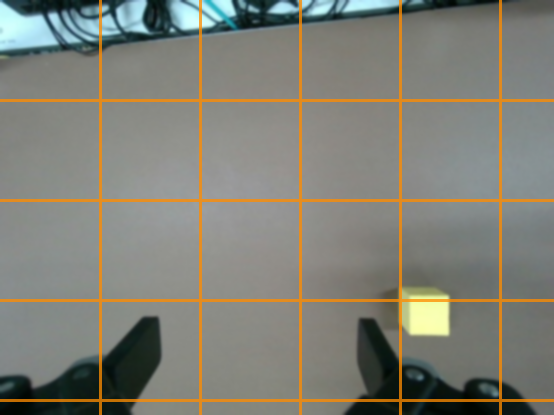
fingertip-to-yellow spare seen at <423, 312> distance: 44 cm
